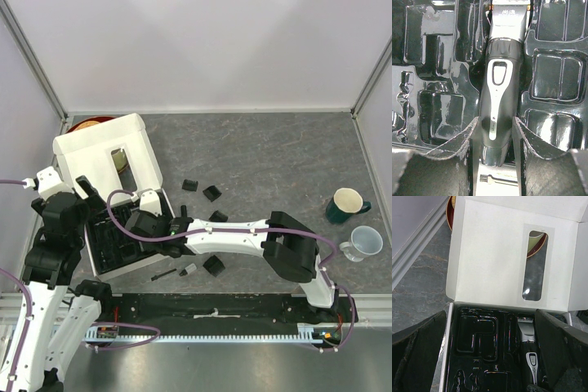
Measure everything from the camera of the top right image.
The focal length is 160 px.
Operator: Could you check if the clipper at x=502, y=61 is closer to the camera than 360 millimeters?
1: No
2: Yes
Robot: 2: Yes
Operator: Could you check if the black tray at x=561, y=77 is closer to the camera than 60 millimeters?
1: Yes
2: No
Robot: 2: No
Operator: Could you check if the small brush at x=496, y=180 is closer to the camera than 400 millimeters?
1: Yes
2: No
Robot: 1: Yes
Operator: Could you check if the point at x=536, y=47 is closer to the camera than 200 millimeters?
1: No
2: Yes
Robot: 2: Yes
Operator: Could you check if the point at x=522, y=103 is closer to the camera than 350 millimeters?
1: Yes
2: No
Robot: 1: Yes
Operator: Could you check if the point at x=496, y=147 is closer to the camera than 85 millimeters?
1: No
2: Yes
Robot: 1: No
